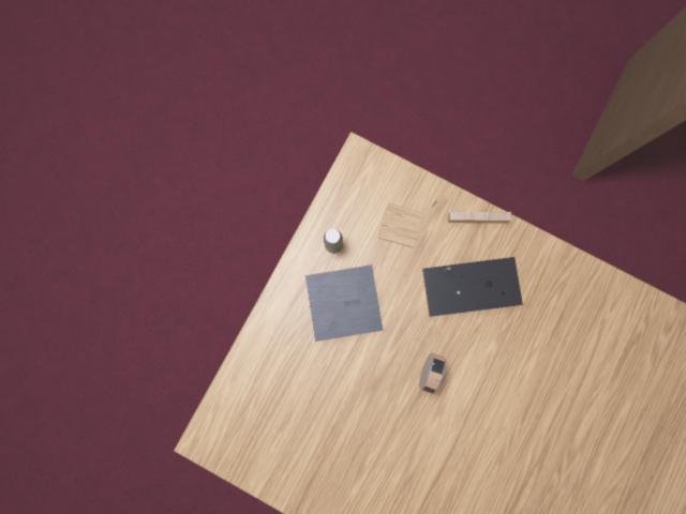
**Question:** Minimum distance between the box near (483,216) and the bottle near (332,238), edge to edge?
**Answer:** 25.3 cm

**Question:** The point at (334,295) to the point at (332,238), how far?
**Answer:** 15.9 cm

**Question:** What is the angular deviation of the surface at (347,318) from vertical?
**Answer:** 89 degrees

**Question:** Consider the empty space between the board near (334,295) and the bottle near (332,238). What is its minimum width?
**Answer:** 4.1 cm

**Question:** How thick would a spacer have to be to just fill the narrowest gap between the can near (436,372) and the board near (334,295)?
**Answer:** 11.5 cm

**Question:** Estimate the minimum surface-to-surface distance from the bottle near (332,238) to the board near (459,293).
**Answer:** 19.3 cm

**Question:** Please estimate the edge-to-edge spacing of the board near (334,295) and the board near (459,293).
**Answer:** 11.1 cm

